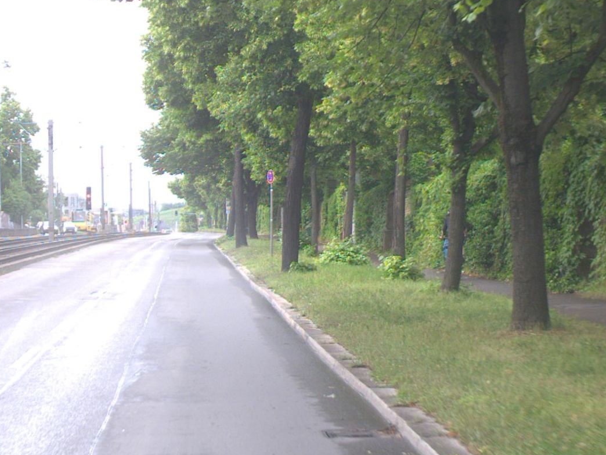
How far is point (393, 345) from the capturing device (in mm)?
19807

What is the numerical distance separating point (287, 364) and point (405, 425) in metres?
6.15

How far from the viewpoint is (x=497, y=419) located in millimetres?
12966

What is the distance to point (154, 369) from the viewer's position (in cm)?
1940

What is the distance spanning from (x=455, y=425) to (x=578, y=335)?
814 cm

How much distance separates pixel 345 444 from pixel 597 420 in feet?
5.40

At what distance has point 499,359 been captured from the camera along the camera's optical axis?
17.8m

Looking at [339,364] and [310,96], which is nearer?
[339,364]

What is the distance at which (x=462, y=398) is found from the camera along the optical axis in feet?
47.6

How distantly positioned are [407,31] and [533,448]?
1931 centimetres

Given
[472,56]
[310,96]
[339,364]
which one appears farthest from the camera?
[310,96]

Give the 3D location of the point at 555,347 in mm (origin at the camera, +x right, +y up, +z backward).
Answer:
(2486, -1177, -19748)

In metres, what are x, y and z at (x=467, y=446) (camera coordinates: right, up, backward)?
(1.00, -1.33, -12.17)

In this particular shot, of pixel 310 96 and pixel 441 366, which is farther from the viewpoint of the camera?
pixel 310 96

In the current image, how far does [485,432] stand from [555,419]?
49cm

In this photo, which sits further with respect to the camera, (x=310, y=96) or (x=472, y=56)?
(x=310, y=96)

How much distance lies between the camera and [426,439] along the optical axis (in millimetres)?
13287

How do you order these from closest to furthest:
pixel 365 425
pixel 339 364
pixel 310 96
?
pixel 365 425
pixel 339 364
pixel 310 96

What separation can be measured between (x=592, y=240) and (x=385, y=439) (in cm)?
2316

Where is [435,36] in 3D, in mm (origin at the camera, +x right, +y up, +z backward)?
(1855, 2650, -28030)

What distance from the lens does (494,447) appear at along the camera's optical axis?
11.9m

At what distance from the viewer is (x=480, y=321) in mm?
24032

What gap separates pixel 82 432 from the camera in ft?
44.3
